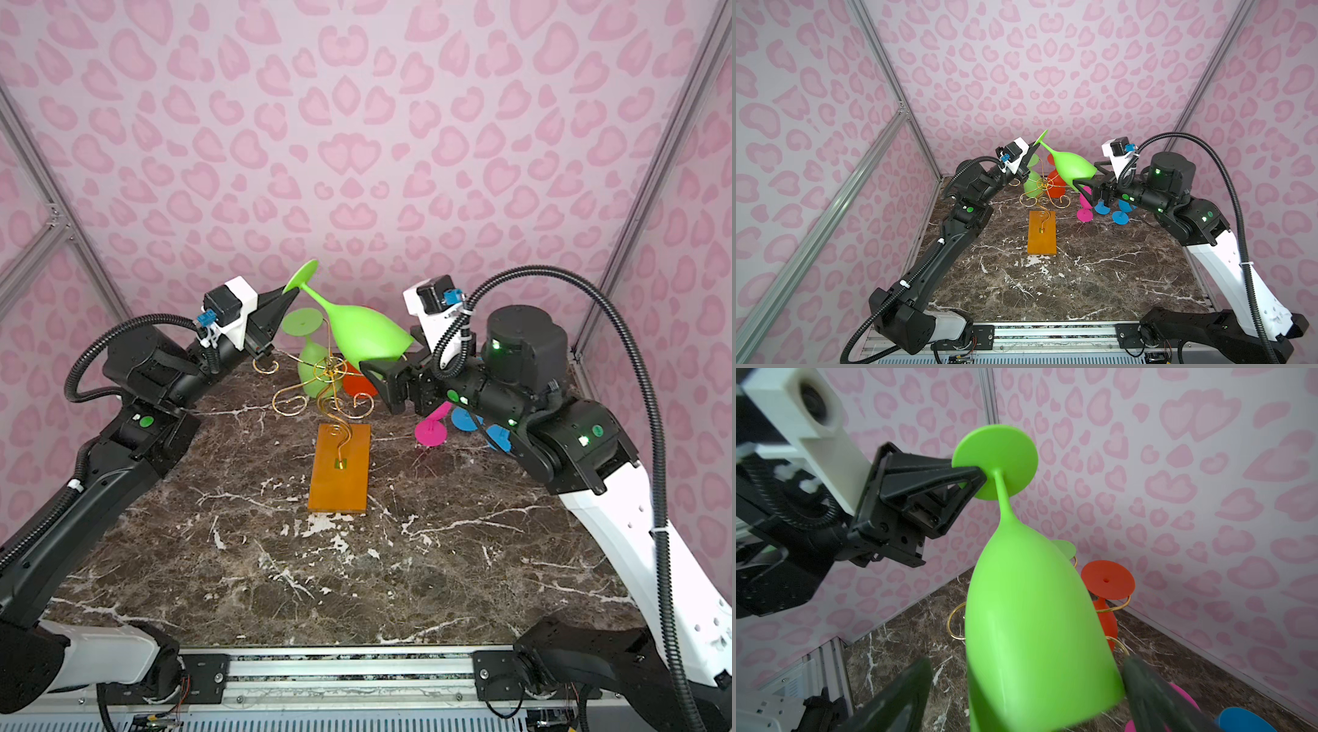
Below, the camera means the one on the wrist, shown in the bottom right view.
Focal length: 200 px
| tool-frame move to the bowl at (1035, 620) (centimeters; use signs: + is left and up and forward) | -0.5, 2.4, 0.3 |
